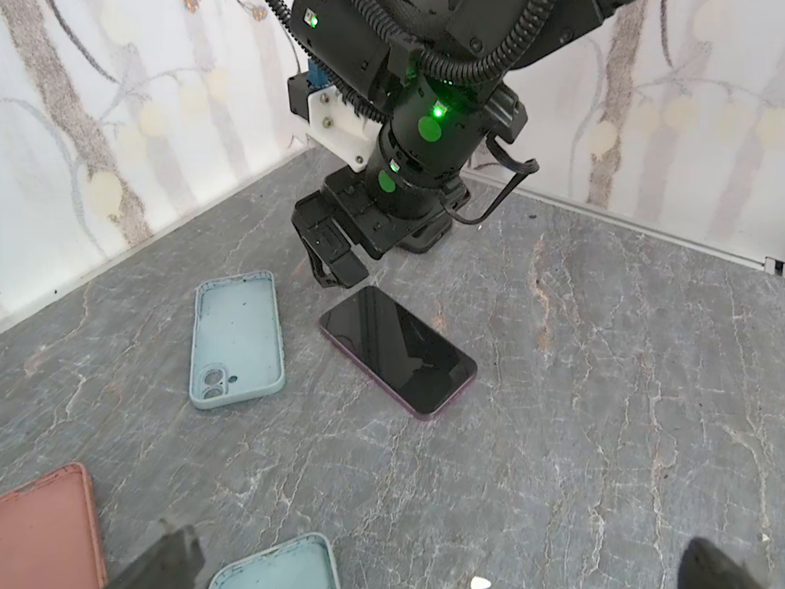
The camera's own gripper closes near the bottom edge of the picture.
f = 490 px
Operator: Looking at the image, is the light blue case near (238, 342) situated on the gripper's left or right?
Robot: Left.
Operator: In which direction and by how much should the end effector translate sideways to align with the black phone in inches?
Robot: Left 0.3 inches.
Operator: From the fingertips, how far forward (along the gripper axis) is the black phone in inches?
Robot: 11.0 inches.
Operator: How much reach is still needed along the approach axis to get level with the light blue case near (238, 342) in inches?
Robot: 12.3 inches.
